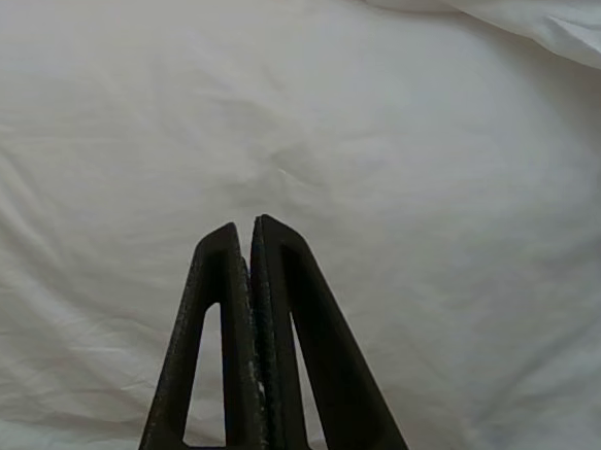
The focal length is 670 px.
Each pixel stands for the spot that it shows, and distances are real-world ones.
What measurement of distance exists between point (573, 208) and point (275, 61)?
0.26m

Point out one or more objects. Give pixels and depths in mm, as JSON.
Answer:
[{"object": "duvet", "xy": [41, 150], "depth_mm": 512}]

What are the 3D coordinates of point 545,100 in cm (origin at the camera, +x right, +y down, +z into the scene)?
(18.2, -9.4, 55.6)

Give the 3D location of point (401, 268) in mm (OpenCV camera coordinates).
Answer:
(76, 35, 548)

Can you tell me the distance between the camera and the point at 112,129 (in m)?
0.52

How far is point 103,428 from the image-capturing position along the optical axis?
58.6 cm

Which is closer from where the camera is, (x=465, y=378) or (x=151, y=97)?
(x=151, y=97)

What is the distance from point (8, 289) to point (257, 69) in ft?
0.90

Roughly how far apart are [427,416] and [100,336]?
0.29m

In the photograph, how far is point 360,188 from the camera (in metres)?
0.54

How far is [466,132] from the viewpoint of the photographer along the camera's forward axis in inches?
21.55

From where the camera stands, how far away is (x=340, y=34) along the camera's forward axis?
56.4 centimetres

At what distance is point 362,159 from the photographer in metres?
0.54

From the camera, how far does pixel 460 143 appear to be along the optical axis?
0.55 metres

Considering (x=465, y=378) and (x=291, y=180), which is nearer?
(x=291, y=180)

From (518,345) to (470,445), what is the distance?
0.10 meters

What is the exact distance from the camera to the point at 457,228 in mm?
546
